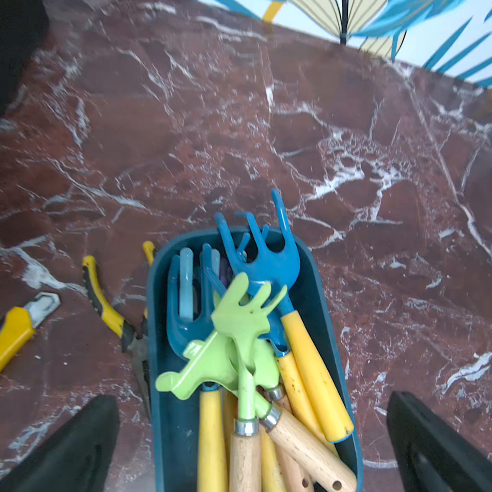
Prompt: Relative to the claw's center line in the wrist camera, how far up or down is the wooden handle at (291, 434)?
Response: 136 mm down

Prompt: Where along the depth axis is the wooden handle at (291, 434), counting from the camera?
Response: around 222 mm

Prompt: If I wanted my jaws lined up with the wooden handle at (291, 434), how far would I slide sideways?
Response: 30 mm right

